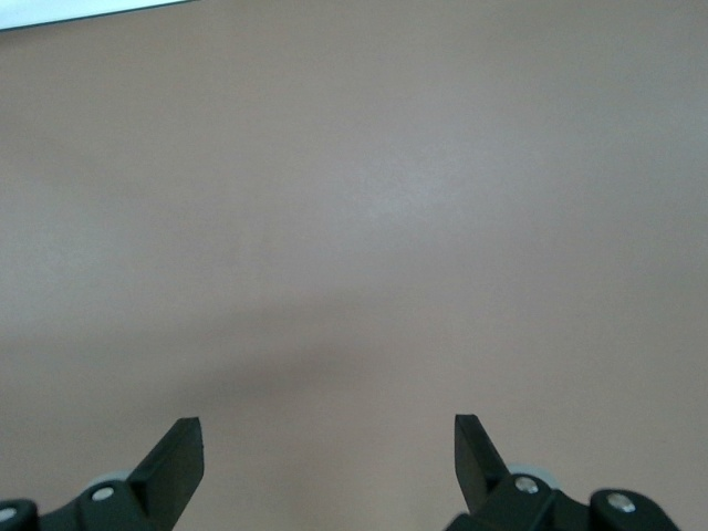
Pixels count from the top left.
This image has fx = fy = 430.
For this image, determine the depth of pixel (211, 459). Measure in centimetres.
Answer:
Maybe 66.5 cm.
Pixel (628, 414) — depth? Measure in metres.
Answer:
0.645 m, roughly.
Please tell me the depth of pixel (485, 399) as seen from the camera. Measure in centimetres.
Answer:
That's 64.7 cm.
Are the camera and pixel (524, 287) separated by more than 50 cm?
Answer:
Yep.
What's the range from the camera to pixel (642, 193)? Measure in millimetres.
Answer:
It's roughly 621 mm from the lens.
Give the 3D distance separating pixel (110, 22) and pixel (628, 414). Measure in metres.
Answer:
Roughly 0.960 m in a straight line.
